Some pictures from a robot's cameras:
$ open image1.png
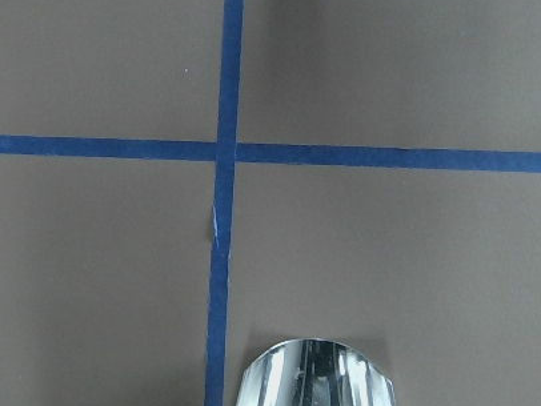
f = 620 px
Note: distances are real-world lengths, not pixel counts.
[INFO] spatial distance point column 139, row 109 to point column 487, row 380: 9.0 inches
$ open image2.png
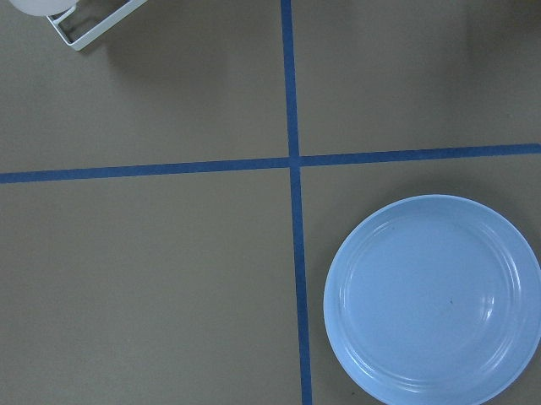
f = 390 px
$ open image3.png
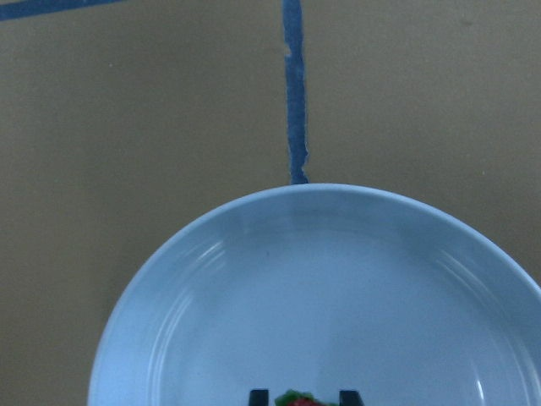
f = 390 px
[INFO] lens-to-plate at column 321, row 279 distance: 7.0 inches
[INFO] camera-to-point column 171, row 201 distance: 7.7 inches
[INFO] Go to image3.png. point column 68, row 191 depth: 8.1 inches
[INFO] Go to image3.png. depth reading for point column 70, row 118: 8.2 inches
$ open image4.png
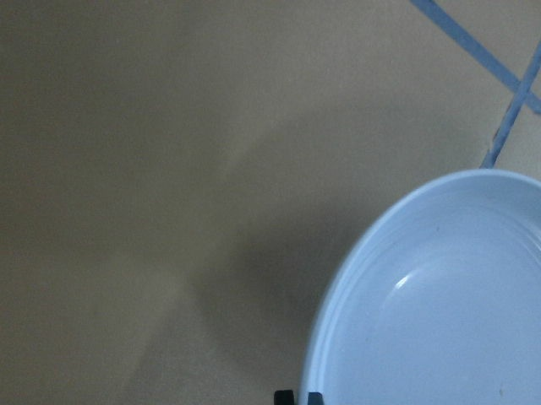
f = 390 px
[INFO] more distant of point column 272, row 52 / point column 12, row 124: point column 272, row 52
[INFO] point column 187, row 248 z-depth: 8.0 inches
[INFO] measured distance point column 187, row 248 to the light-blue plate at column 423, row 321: 5.0 inches
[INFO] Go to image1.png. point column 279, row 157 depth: 12.8 inches
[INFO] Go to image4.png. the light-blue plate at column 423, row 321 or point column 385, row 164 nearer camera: the light-blue plate at column 423, row 321
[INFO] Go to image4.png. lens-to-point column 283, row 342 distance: 9.0 inches
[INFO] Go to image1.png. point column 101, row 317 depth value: 12.7 inches
